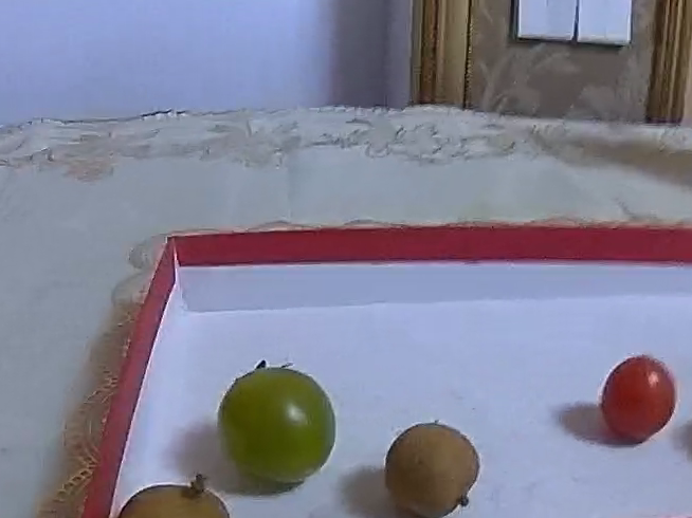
Side to side, the width of the green fruit at (277,412) is about 3.5 centimeters.
Ranking the red tray and the red tomato at (636,403) by depth, the farther comes out as the red tray.
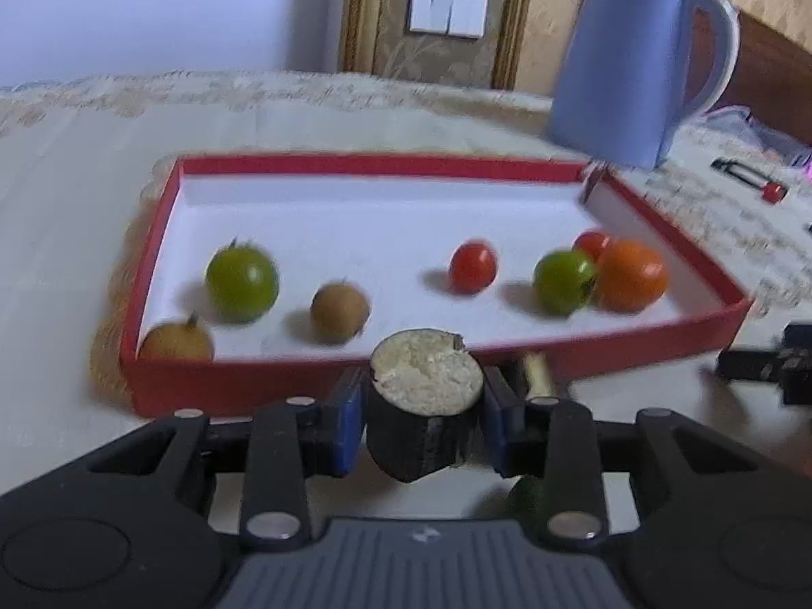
Side to side, the width of the red cherry tomato at (471,270) is about 2.5 centimeters.
Ranking the blue kettle and the red cherry tomato at (471,270) by depth, the farther comes out as the blue kettle.
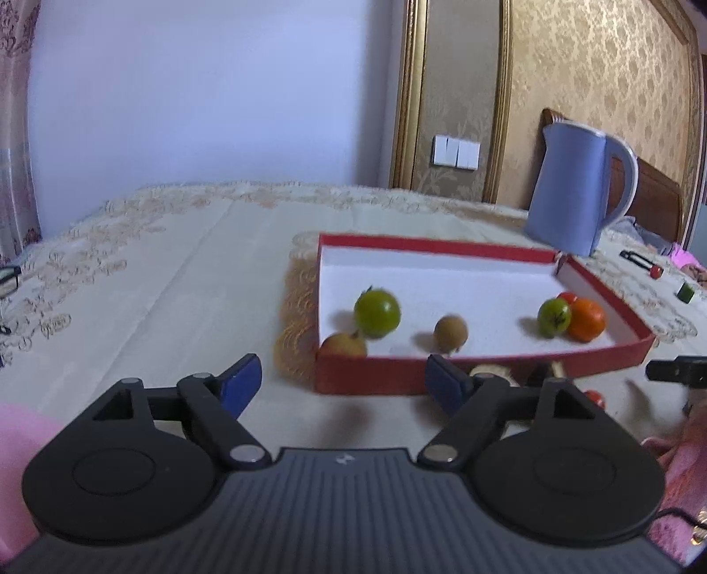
Ranking the blue kettle and the red tray by depth, the farther comes out as the blue kettle.
